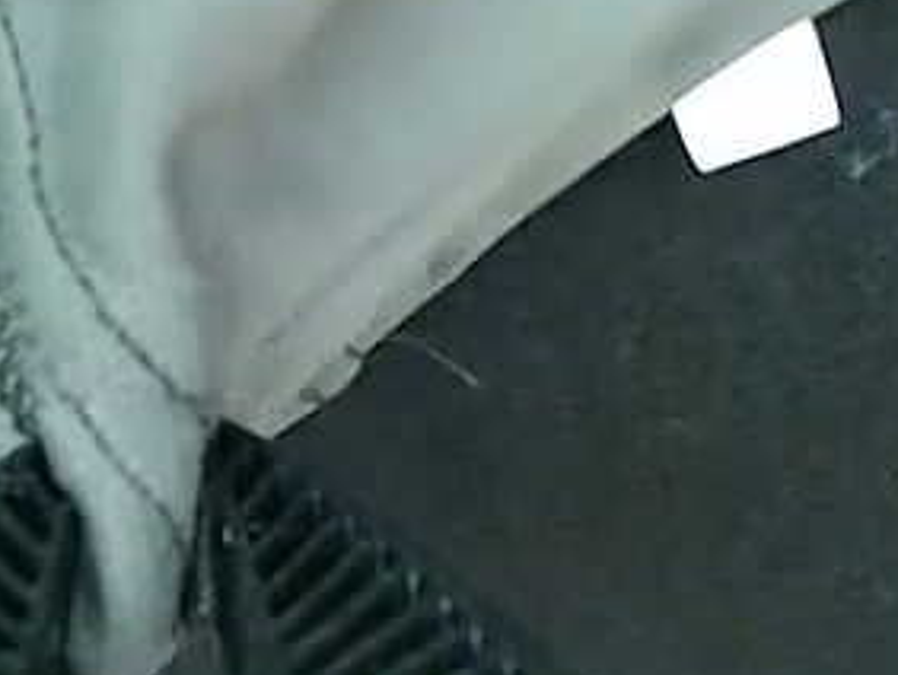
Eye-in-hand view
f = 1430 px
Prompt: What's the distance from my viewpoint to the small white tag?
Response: 15.1 cm

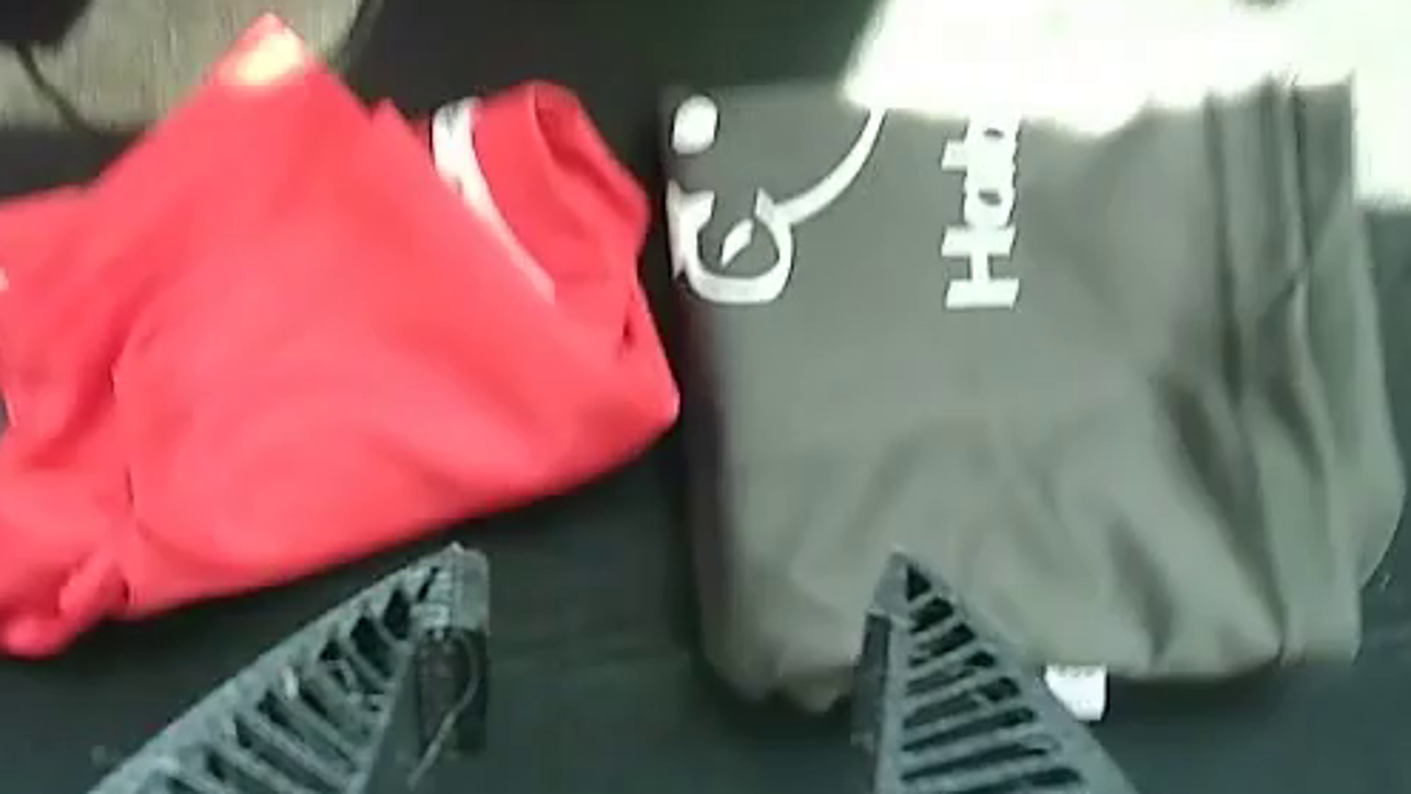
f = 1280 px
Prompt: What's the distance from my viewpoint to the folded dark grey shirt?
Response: 32.7 cm

